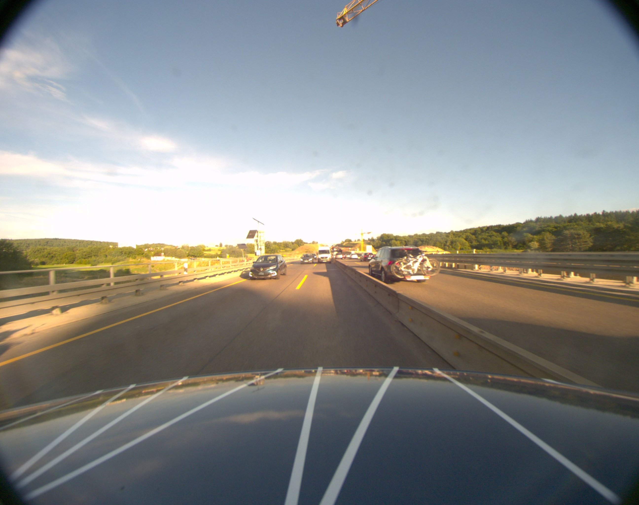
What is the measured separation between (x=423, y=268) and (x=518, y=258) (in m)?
7.78

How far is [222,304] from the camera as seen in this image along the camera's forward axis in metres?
7.82

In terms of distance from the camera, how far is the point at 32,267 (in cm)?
3375

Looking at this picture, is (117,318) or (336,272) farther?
(336,272)

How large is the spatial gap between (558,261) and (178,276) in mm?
17293

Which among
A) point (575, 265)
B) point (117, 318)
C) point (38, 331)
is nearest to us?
point (38, 331)

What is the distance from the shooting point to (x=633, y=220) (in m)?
66.6

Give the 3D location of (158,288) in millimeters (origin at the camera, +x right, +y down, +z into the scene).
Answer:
(-7004, 1463, 9698)

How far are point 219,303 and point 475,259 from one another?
15252mm

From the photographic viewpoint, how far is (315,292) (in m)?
9.51

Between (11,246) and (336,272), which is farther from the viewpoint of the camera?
(11,246)

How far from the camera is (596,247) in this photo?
7426 cm

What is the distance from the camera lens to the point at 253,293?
9831mm

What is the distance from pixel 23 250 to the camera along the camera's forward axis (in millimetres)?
31685

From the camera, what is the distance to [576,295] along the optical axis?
7486 mm

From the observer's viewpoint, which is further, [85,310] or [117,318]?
[85,310]

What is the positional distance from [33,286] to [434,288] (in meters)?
106

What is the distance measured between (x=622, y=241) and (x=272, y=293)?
366 ft

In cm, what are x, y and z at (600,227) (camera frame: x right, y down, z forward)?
(9691, -937, 7783)

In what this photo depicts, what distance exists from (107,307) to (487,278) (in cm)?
1671

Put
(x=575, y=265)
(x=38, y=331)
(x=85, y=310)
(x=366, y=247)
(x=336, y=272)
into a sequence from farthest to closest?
(x=366, y=247) → (x=336, y=272) → (x=575, y=265) → (x=85, y=310) → (x=38, y=331)

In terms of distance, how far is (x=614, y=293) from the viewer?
7.23 m

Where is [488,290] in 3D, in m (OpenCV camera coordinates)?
(6.54, 1.36, 8.73)
